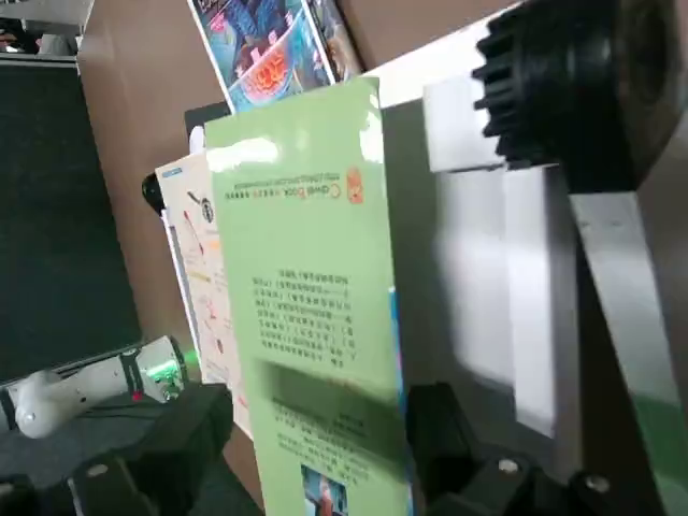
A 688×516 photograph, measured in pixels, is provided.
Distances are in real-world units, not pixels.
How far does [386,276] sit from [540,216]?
1.84 inches

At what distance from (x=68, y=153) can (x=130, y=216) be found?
1.693 ft

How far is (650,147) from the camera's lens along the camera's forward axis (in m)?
0.09

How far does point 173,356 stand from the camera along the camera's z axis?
1209 millimetres

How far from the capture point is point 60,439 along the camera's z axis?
1.20m

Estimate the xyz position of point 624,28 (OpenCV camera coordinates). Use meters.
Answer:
(0.052, -0.044, 0.078)

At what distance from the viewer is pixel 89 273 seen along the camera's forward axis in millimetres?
1697

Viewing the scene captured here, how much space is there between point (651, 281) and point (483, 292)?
0.160 feet

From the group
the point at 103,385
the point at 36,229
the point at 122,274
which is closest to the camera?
the point at 103,385

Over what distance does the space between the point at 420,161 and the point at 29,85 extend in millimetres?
1933

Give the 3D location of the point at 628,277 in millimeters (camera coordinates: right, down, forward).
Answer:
(71, 4, 104)

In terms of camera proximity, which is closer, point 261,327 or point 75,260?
point 261,327

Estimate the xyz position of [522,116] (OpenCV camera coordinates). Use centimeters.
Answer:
(4.1, -3.4, 9.6)

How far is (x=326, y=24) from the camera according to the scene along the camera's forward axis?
0.34 metres

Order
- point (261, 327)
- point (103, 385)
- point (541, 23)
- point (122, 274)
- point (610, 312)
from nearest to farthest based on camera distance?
point (541, 23)
point (610, 312)
point (261, 327)
point (103, 385)
point (122, 274)

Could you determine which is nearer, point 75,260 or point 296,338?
point 296,338

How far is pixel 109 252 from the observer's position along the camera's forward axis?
1732mm

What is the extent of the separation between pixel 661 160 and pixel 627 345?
0.05 metres

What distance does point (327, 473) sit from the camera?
0.17 meters

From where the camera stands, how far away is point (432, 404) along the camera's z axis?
0.12 metres

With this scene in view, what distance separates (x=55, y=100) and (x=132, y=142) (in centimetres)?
77.7

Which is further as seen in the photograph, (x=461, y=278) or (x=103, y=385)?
(x=103, y=385)

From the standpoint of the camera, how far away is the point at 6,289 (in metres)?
1.55
